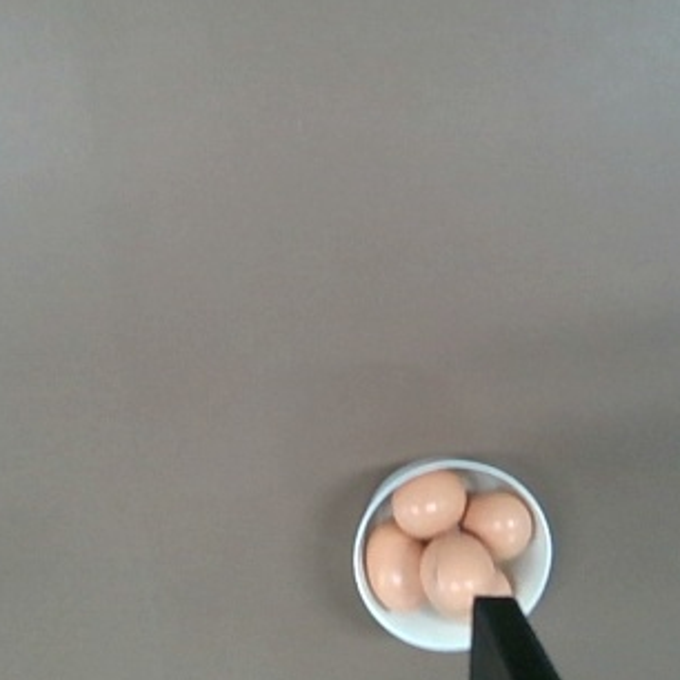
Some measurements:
Please work out how wide the orange-brown egg at (394, 554) is. Give it in centimetres. Reply in plain English. Approximately 3.2 centimeters.
Whats the length of the orange-brown egg at (394, 554)
Give it in centimetres. Reply in plain English. About 5.0 centimeters.
At what distance from the camera does the orange-brown egg at (394, 554) appear? Give it in centimetres. Reply in plain English. About 51.0 centimeters from the camera.
